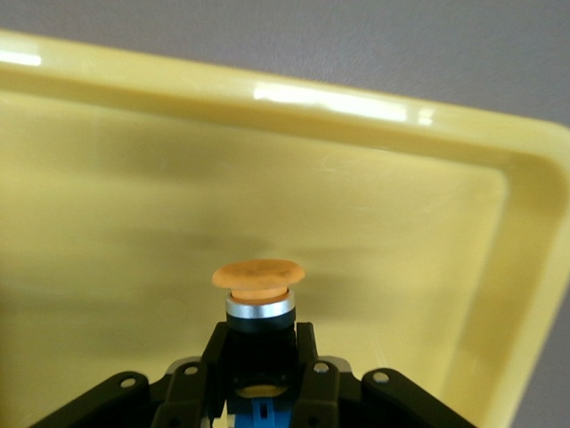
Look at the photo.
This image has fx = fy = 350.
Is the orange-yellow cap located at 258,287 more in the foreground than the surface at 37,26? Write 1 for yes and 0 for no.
1
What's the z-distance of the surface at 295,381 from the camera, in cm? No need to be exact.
13 cm
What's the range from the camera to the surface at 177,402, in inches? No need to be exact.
4 in
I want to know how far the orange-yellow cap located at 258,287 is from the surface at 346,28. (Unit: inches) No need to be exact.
5 in
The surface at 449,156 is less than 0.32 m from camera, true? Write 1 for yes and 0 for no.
1
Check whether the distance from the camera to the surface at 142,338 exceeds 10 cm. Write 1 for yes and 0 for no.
1
